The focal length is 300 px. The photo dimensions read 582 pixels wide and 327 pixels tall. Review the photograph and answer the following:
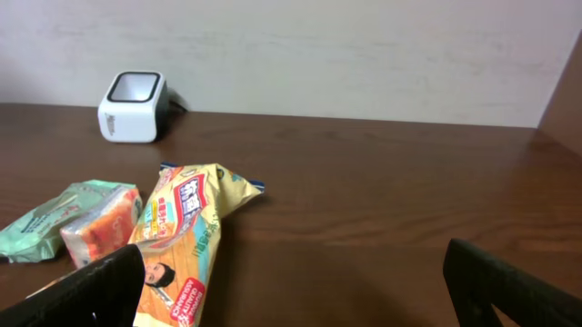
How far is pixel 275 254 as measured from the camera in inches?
11.90

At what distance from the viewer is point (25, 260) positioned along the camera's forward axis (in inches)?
10.28

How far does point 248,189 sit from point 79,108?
49.4 centimetres

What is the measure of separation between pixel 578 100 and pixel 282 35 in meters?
0.555

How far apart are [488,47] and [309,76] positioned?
1.097 feet

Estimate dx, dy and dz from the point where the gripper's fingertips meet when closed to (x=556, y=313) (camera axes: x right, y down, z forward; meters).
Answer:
(0.053, -0.005, -0.038)

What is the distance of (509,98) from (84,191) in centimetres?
73.9

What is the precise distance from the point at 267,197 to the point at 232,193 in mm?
87

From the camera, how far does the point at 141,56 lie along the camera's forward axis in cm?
54.2

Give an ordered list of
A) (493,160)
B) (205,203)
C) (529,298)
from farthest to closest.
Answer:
(493,160)
(205,203)
(529,298)

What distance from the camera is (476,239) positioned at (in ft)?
1.096

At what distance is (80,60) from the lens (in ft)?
1.784

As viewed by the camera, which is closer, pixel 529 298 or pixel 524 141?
pixel 529 298

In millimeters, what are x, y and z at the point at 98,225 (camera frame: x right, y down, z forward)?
(-164, 55, 254)

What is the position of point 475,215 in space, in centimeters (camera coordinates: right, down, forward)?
(23.5, 6.7, 36.9)

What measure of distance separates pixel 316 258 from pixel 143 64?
48.1cm

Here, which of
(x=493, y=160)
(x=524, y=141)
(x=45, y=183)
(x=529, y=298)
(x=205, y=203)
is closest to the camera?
(x=529, y=298)

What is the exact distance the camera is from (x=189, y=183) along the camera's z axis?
28.2 cm

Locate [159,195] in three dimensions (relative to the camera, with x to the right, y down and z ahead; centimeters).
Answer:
(-12.9, 3.4, 29.5)

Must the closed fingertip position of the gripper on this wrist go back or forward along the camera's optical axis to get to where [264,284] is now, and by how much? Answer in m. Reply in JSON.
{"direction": "forward", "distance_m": 0.177}

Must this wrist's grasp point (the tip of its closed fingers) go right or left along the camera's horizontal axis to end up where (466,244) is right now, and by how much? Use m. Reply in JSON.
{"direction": "right", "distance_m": 0.053}

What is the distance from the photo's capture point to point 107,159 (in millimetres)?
438

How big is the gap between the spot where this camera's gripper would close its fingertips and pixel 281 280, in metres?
0.196

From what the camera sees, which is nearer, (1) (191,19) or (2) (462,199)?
(2) (462,199)

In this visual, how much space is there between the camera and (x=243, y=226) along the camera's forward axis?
13.13 inches

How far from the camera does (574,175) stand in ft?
1.525

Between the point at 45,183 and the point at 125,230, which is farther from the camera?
the point at 45,183
